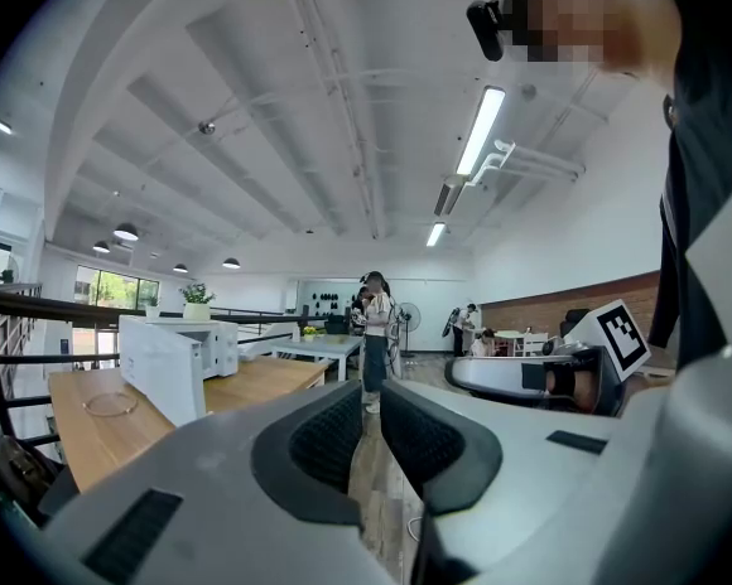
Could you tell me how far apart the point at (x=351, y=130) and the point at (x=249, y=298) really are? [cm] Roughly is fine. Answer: Approximately 532 centimeters
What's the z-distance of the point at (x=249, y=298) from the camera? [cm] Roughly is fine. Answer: Approximately 536 centimeters
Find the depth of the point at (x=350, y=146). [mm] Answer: Approximately 2250 millimeters
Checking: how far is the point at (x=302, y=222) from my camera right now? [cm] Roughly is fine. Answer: Approximately 492 centimeters
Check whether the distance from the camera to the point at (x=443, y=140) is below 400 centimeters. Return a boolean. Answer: True
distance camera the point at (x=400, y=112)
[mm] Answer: Approximately 1724 millimeters
